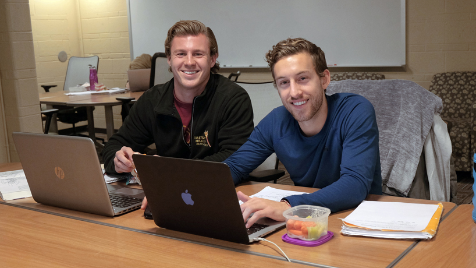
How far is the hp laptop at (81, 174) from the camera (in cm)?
131.0
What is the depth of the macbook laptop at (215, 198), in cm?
106.0
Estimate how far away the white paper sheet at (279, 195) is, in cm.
143.0
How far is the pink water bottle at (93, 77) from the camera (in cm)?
443.8
